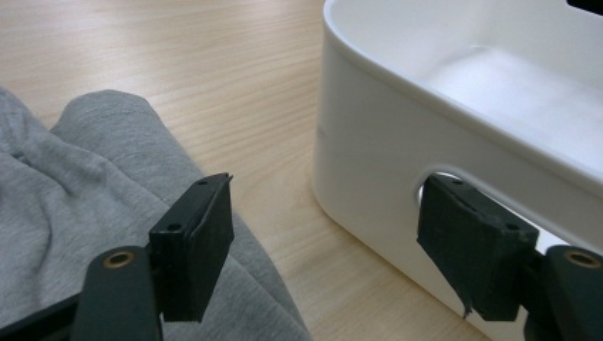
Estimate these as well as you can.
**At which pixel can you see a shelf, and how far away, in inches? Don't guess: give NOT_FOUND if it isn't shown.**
NOT_FOUND

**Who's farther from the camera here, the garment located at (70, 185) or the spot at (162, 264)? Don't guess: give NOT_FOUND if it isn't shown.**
the garment located at (70, 185)

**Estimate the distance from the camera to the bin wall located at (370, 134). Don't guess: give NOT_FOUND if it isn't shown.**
3.8 inches

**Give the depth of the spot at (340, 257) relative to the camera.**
5.9 inches

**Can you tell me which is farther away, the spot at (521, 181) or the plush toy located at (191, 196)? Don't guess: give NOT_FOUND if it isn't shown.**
NOT_FOUND

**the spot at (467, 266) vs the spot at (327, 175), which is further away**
the spot at (327, 175)

